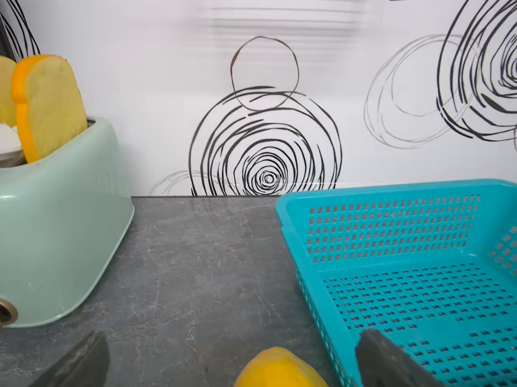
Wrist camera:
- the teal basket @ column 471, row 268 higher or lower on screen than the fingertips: higher
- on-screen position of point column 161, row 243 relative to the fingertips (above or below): above
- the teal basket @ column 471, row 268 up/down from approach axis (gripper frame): 6.8 inches down
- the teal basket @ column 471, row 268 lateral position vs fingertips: 13.4 inches to the right
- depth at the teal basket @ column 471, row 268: 14.7 inches
